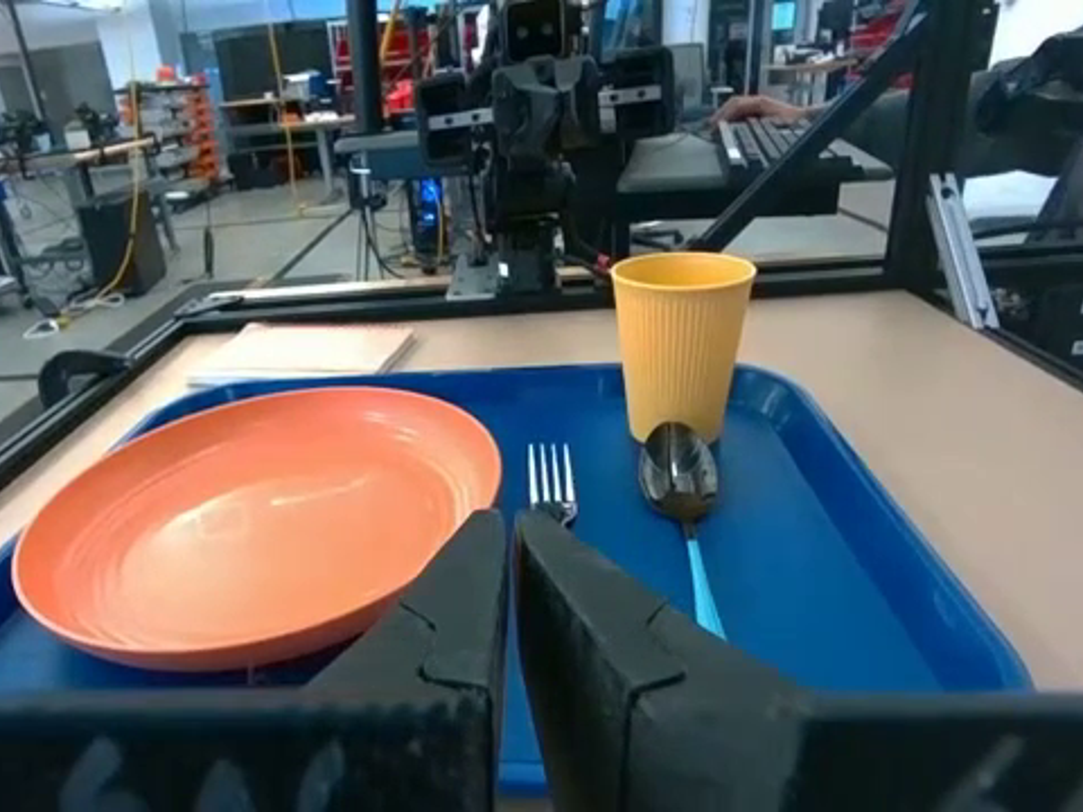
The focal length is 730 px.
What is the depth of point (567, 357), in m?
0.611
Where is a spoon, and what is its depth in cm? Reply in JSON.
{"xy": [678, 463], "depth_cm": 40.5}
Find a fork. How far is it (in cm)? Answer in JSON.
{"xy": [549, 465], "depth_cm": 45.5}
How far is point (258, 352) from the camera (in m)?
0.655
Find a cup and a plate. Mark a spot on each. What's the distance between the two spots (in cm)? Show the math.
Cup: at (684, 292), depth ≈ 42.5 cm
Plate: at (233, 542), depth ≈ 39.2 cm
Difference across the image ≈ 28.9 cm
Depth difference = 42.5 − 39.2 = 3.3 cm
Straight-line distance = √(difference across the image² + depth difference²) = √(28.9² + 3.3²) = 29.1 cm
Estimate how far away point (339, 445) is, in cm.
46.0
